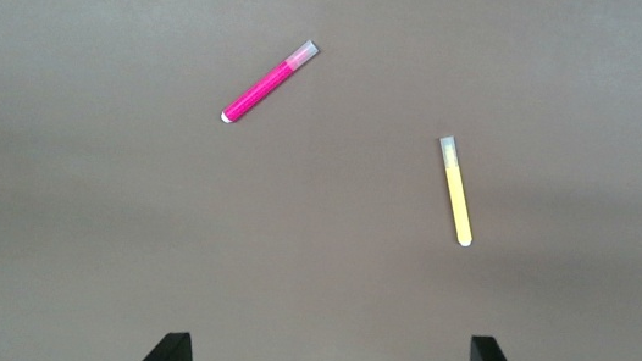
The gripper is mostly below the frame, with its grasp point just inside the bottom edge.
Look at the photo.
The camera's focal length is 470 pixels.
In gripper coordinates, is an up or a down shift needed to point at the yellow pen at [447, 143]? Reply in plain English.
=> For pointing at the yellow pen at [447, 143], the required vertical shift in the tool frame is up.
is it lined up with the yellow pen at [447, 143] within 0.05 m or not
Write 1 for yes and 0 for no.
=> 0
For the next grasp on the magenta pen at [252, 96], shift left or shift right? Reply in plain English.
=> To line up with the magenta pen at [252, 96], the gripper must shift left.
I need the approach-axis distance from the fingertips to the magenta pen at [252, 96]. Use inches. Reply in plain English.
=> The gripper's remaining advance to be level with the magenta pen at [252, 96] is 15.0 in.
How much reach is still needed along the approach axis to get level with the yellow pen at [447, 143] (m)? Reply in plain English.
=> The forward distance from the fingertips along the tool axis to the yellow pen at [447, 143] is 0.388 m.
